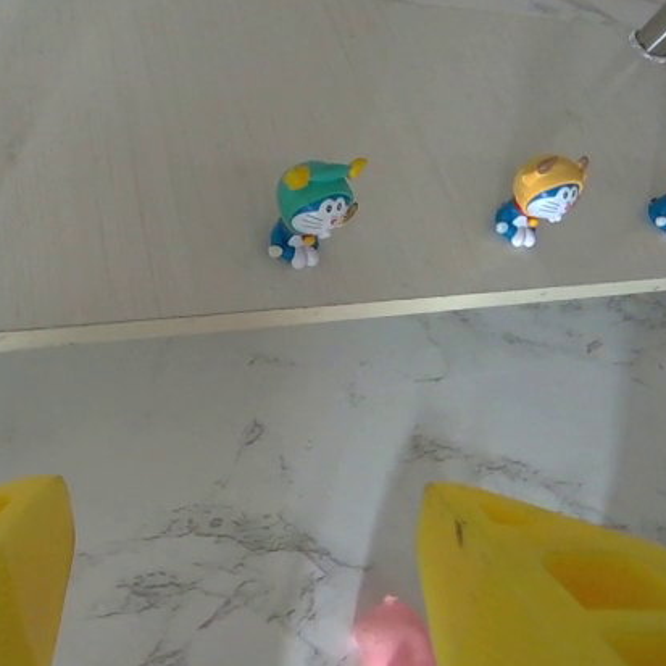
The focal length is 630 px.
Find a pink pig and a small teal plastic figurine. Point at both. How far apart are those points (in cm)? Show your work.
Pink pig: pixel (392, 634), depth ~ 24.4 cm
Small teal plastic figurine: pixel (316, 202), depth ~ 23.1 cm
Difference in the image plane ~ 16.8 cm
Depth difference = 24.4 - 23.1 = 1.3 cm
Total distance = sqrt(difference in the image plane**2 + depth difference**2) = sqrt(16.8**2 + 1.3**2) = 16.9 cm
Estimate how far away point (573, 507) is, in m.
0.321
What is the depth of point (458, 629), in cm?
7.8
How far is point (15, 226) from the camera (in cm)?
23.7
